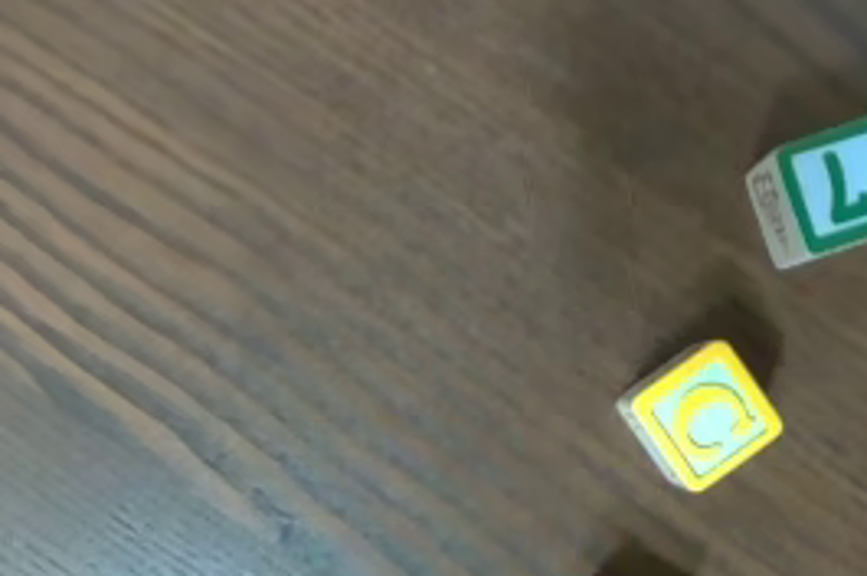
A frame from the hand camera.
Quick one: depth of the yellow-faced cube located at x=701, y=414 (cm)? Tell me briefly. Maybe 27.5 cm.
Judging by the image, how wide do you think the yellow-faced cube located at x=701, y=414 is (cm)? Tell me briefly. Approximately 3.2 cm.
